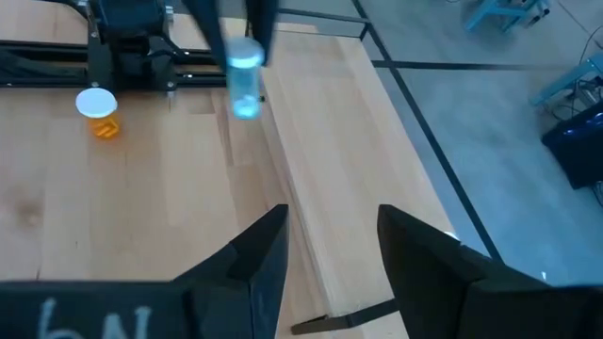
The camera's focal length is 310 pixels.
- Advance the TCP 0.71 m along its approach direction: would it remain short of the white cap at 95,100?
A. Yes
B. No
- B
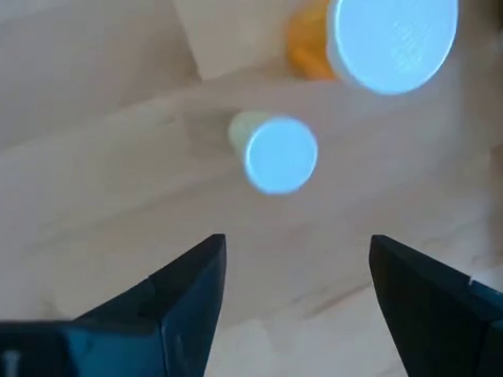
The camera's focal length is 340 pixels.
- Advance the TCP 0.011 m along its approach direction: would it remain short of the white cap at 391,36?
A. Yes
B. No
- A
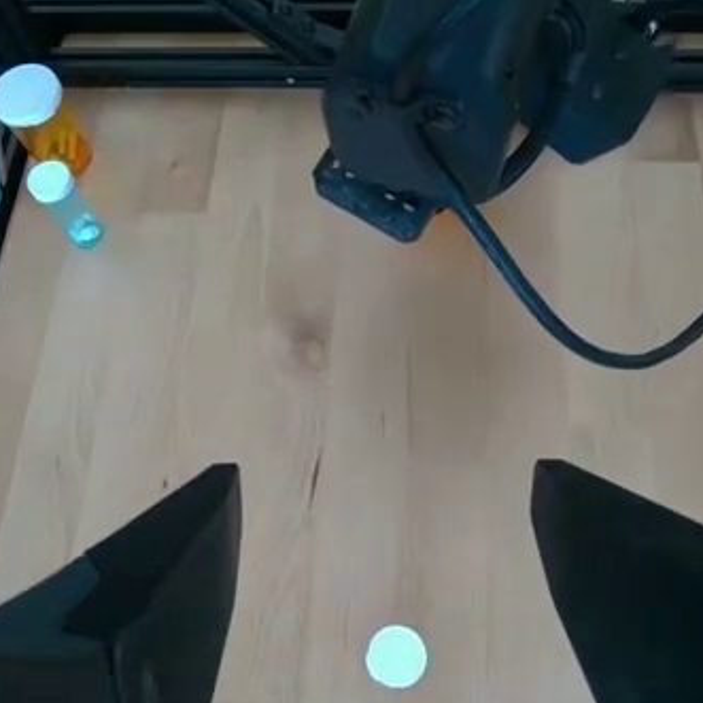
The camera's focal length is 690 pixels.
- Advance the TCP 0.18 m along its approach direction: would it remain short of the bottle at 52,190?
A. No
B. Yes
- B
